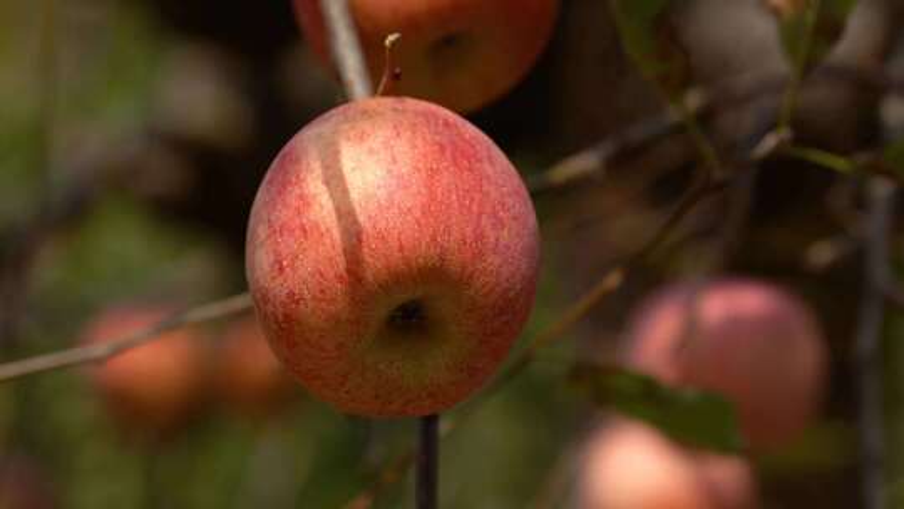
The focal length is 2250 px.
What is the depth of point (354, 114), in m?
0.54
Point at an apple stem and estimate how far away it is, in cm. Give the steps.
Pixel: (389, 67)
Edge pixels: (385, 94), (394, 34)
Size in pixels = √((394 − 385)² + (94 − 34)²) = 61 px
Physical size ≈ 1.5 cm
Depth = focal length × physical size ÷ size in pixels = 2250 × 1.5 ÷ 61 = 55.3 cm
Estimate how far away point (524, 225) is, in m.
0.54
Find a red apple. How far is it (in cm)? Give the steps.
Pixel: (390, 258)
Edge pixels: (387, 97), (397, 416)
Size in pixels = √((397 − 387)² + (416 − 97)²) = 319 px
Physical size ≈ 7.5 cm
Depth = focal length × physical size ÷ size in pixels = 2250 × 7.5 ÷ 319 = 52.9 cm
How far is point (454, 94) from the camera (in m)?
0.63
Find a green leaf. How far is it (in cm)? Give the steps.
Pixel: (663, 406)
Edge pixels: (573, 370), (742, 439)
Size in pixels = √((742 − 573)² + (439 − 370)²) = 183 px
Physical size ≈ 5.7 cm
Depth = focal length × physical size ÷ size in pixels = 2250 × 5.7 ÷ 183 = 70.1 cm
